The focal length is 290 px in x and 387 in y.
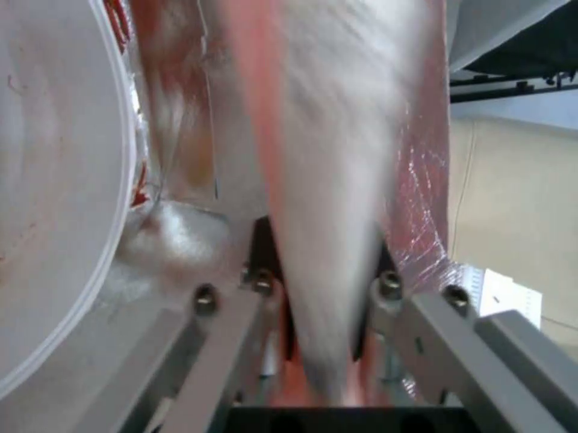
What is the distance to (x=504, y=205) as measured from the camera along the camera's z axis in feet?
1.603

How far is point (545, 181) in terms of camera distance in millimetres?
481

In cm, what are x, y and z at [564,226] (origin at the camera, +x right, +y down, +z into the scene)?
(44.1, 1.5, 46.2)

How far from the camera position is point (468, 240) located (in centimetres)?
50.3

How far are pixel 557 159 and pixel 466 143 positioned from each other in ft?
0.447

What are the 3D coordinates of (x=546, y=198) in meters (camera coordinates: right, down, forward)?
(0.423, -0.020, 0.474)

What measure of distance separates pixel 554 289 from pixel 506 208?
0.372 feet

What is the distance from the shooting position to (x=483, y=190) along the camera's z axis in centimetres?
51.2

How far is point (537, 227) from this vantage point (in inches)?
18.25

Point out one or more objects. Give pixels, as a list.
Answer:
- white bowl (54, 180)

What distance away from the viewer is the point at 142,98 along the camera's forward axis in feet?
0.971

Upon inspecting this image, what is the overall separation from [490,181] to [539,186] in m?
0.068

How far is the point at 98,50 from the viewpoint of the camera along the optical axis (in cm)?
18.0

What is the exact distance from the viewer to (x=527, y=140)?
0.510 meters

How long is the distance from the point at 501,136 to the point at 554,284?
20.7 centimetres
